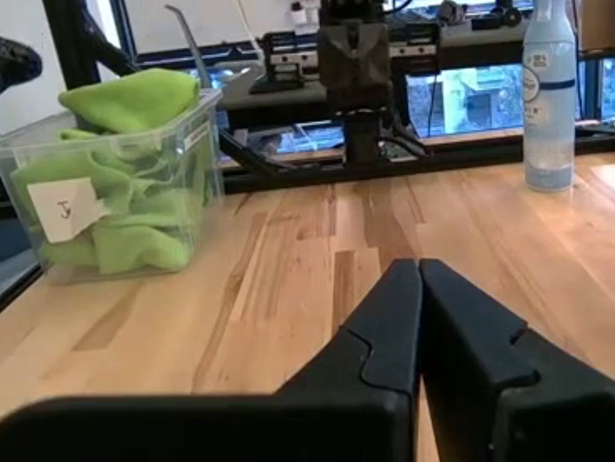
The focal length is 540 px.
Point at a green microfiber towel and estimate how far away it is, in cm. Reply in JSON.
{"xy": [130, 104], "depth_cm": 52.7}
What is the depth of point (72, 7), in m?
0.672
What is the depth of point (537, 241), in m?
0.535
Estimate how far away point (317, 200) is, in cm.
70.5
